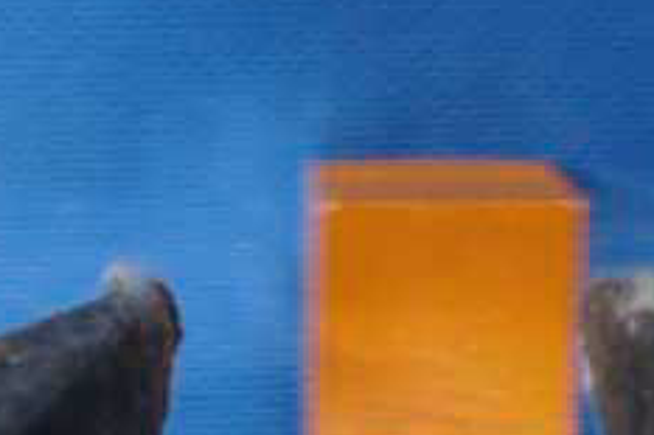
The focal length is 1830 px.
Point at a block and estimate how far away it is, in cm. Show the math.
Location: (439, 310)
Endpoints: (307, 311), (579, 311)
Span in the image = 579 − 307 = 272 px
Real span ≈ 2.6 cm
Depth = focal length × real span / span in the image = 1830 × 2.6 / 272 = 17.5 cm
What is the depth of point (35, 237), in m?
0.190
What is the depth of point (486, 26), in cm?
18.7
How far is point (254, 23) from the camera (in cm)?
18.6
